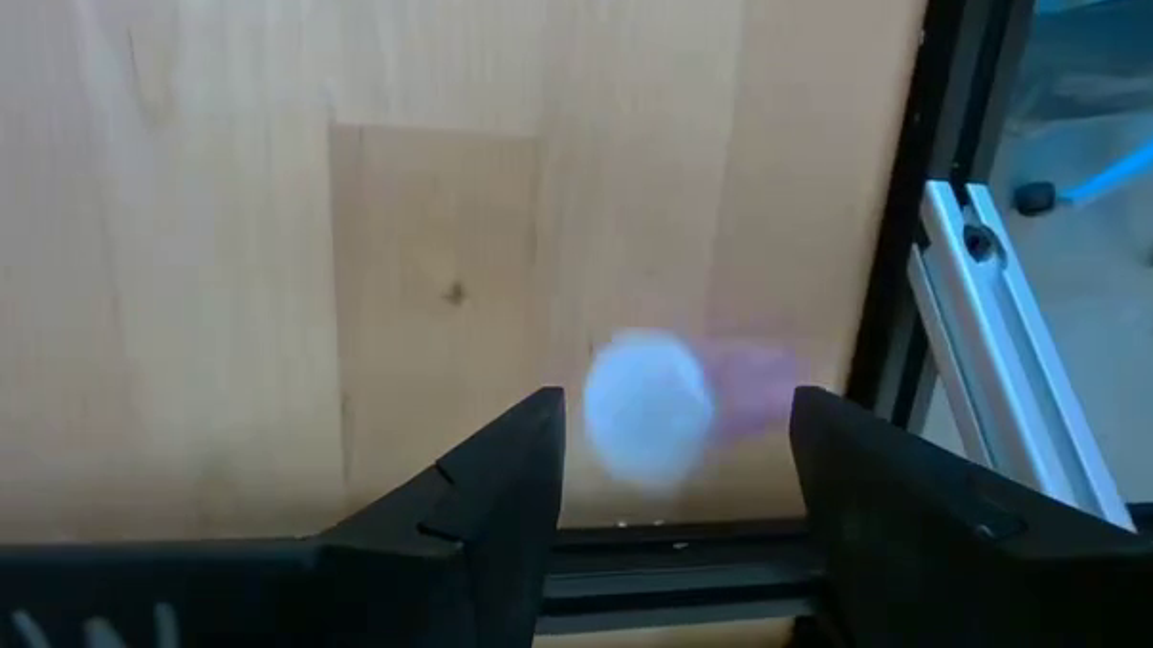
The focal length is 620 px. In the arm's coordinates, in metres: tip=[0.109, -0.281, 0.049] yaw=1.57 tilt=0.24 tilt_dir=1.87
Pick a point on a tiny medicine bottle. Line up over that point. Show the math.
Tiny medicine bottle: pixel (651, 404)
Where the gripper would land: (605, 321)
Gap right in the image ≈ 0.013 m
Gap up in the image ≈ -0.026 m
Image right, in the arm's axes = (cos(yaw), sin(yaw)) = (cos(1.57), sin(1.57)) = (0.001, 1.000)
Image up, in the arm's axes = (-sin(yaw), cos(yaw)) = (-1.000, 0.001)
Move = gap right × image right + gap up × image up = 0.013 × (0.001, 1.000) + (-0.026) × (-1.000, 0.001) = (0.026, 0.013) m
Goal = tip + move = (0.109, -0.281) + (0.026, 0.013) = (0.135, -0.268) m
Distance to move = √(0.026² + 0.013²) = 0.029 m
Lined up to begin with (within 0.02 m)? 0.029 ≥ 0.02, so no
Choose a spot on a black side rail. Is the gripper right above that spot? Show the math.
Black side rail: pixel (899, 304)
Where the gripper would land: (605, 321)
Gap right in the image ≈ 0.085 m
Gap up in the image ≈ 0.000 m
Image right, in the arm's axes = (cos(yaw), sin(yaw)) = (cos(1.57), sin(1.57)) = (0.001, 1.000)
Image up, in the arm's axes = (-sin(yaw), cos(yaw)) = (-1.000, 0.001)
Move = gap right × image right + gap up × image up = 0.085 × (0.001, 1.000) + 0.000 × (-1.000, 0.001) = (0.000, 0.085) m
Goal = tip + move = (0.109, -0.281) + (0.000, 0.085) = (0.109, -0.196) m
Distance to move = √(0.000² + 0.085²) = 0.085 m
Lined up (within 0.02 m)? 0.085 ≥ 0.02, so no
